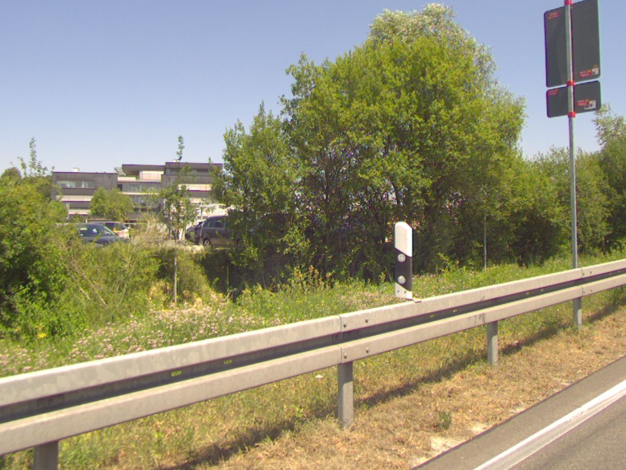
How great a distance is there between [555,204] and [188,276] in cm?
1947

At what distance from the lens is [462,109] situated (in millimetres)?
20230

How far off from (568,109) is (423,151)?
41.6 ft

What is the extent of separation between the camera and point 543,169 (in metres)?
29.0

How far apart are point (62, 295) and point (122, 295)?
1.75m

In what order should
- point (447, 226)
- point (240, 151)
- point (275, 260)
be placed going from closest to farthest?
point (240, 151) < point (275, 260) < point (447, 226)

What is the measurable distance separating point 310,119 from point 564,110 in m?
12.0

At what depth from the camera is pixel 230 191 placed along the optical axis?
17319mm

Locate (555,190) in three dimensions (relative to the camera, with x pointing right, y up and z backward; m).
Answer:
(11.79, 2.12, -28.88)

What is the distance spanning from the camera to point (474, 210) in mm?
22676

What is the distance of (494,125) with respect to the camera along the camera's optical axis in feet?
64.0

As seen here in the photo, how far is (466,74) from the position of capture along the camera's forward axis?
66.6ft

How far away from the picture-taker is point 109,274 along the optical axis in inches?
620

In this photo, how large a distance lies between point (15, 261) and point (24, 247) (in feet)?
1.64

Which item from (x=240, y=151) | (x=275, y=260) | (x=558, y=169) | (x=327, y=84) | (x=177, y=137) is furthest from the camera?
(x=558, y=169)

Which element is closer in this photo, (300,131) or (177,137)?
(177,137)

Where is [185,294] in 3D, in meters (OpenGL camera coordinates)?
(-3.89, -1.73, -17.27)

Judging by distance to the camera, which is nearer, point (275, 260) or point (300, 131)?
point (300, 131)

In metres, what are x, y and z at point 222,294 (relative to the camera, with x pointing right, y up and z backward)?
(-2.94, -1.82, -18.25)

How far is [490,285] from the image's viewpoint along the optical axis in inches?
353

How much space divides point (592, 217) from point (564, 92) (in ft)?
108

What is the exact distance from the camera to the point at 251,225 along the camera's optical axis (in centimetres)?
1869

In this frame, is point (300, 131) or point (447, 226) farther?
point (447, 226)
